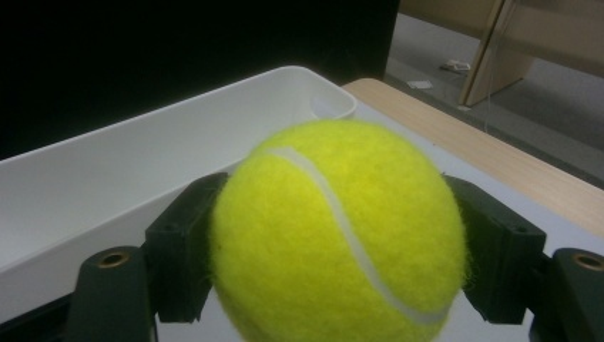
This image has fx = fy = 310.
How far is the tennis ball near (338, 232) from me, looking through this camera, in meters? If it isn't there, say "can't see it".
Around 0.05 m.
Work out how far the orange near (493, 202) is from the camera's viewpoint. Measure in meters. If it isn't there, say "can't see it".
can't see it
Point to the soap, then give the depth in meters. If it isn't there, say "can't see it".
can't see it
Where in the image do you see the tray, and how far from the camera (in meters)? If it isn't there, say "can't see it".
(144, 177), 0.26 m
